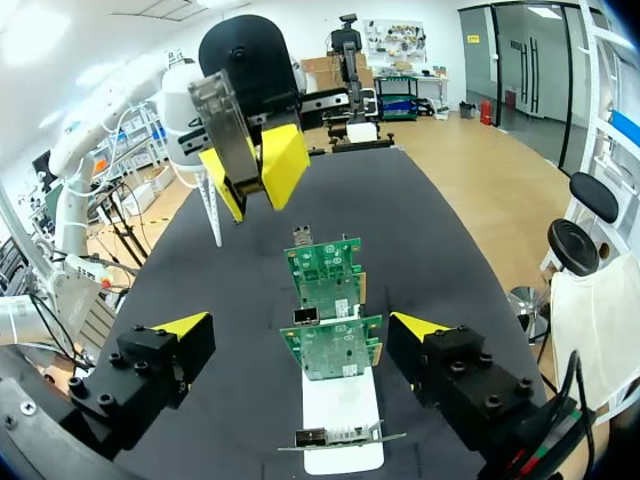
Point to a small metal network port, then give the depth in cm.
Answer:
(300, 239), 20.3 cm

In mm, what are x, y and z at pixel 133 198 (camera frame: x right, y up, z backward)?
(-2364, 514, -2357)

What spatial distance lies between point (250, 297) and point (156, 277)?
241 millimetres

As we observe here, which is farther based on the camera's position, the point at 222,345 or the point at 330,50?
the point at 330,50

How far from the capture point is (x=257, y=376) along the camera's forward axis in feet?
0.828

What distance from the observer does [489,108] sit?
282.8 cm

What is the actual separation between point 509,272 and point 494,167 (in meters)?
1.456

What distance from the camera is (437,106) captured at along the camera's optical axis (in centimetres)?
323.3

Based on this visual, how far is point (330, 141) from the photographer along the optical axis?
2.470 m

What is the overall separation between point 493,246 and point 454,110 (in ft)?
11.949

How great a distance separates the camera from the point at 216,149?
3.10 inches

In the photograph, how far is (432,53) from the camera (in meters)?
2.824

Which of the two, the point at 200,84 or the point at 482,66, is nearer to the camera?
the point at 200,84

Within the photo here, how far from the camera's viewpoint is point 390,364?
24.5cm

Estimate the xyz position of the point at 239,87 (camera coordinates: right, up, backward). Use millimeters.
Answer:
(-59, 115, -147)

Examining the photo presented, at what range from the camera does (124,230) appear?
1.301 m

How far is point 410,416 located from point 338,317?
147 millimetres

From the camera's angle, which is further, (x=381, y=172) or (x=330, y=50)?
(x=330, y=50)
